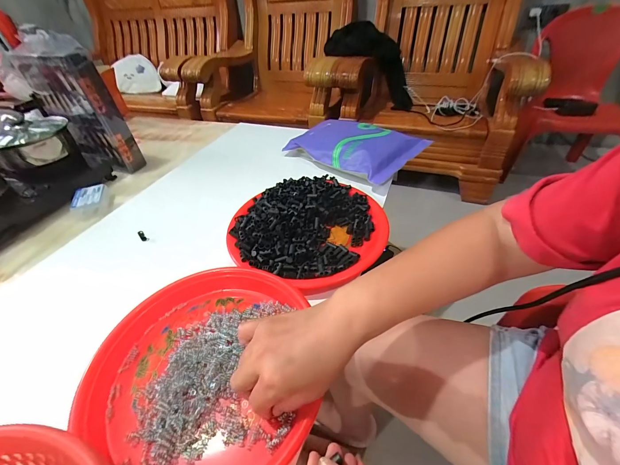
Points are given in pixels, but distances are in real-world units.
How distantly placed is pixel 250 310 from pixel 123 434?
6.77 inches

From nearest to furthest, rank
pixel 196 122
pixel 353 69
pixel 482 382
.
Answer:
pixel 482 382 → pixel 196 122 → pixel 353 69

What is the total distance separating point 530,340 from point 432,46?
1455 mm

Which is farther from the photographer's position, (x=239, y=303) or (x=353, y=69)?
(x=353, y=69)

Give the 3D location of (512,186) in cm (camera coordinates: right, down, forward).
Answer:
(96.5, -22.0, 134.4)

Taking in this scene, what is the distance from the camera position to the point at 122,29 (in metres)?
2.069

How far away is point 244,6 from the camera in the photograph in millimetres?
1657

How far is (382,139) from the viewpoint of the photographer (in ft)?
2.055

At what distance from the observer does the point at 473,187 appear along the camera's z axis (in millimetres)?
1262

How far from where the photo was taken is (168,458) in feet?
0.858

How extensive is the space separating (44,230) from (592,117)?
1.905 meters

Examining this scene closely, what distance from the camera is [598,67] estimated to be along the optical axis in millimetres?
1206

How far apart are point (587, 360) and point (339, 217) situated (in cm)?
35.0

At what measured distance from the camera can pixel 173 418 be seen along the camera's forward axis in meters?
0.281

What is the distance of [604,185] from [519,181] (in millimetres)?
1386

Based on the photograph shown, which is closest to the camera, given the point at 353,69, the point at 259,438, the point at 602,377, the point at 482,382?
the point at 602,377

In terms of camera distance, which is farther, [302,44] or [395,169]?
[302,44]

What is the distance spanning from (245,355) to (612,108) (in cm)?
171.0

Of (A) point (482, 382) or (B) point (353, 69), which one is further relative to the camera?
(B) point (353, 69)

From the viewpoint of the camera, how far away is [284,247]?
429mm

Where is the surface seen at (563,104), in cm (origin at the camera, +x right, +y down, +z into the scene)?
(113.9, -57.5, 126.5)

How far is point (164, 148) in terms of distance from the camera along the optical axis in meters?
0.864

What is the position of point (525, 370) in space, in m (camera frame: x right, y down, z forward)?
(0.265, 0.170, 0.347)
